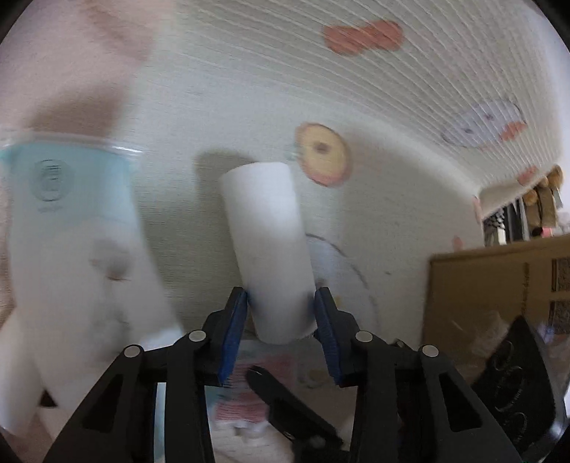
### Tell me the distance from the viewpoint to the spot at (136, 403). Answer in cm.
Roughly 4.3 cm from the viewpoint.

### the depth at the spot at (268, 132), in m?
Looks like 0.169 m.

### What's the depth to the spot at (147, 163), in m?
Its depth is about 0.130 m.

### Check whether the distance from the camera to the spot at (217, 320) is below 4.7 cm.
no

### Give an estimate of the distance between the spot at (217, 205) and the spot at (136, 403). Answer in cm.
About 12.6 cm, straight-line.

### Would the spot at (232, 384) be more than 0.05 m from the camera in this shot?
yes

